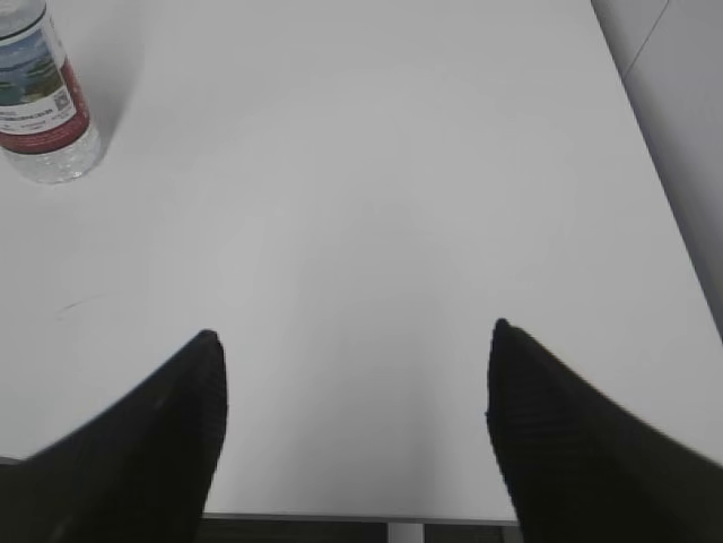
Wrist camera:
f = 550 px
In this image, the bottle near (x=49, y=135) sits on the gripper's left.
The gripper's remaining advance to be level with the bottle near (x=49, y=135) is 11.1 inches.
